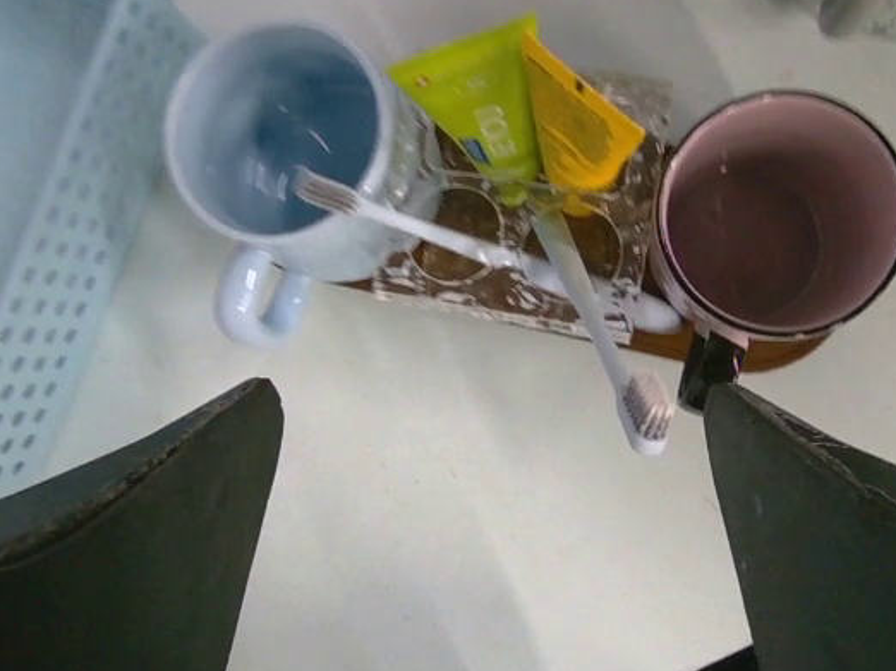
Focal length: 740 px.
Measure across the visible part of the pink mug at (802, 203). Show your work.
True size ≈ 9.4 cm
Edges: (662, 287), (894, 149)
Size in pixels = √((894 − 662)² + (287 − 149)²) = 270 px
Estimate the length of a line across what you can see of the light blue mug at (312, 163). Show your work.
True size ≈ 8.6 cm
Edges: (200, 216), (397, 123)
Size in pixels = √((397 − 200)² + (216 − 123)²) = 218 px
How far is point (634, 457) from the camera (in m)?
0.373
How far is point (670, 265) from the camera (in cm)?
26.9
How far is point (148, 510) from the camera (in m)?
0.094
